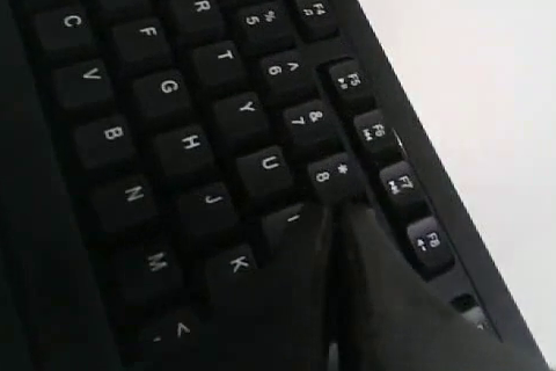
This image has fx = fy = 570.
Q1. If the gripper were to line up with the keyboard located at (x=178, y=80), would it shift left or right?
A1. left

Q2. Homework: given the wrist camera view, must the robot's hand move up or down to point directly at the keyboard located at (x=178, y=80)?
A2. up

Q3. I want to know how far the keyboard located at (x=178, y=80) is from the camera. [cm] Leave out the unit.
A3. 17.2

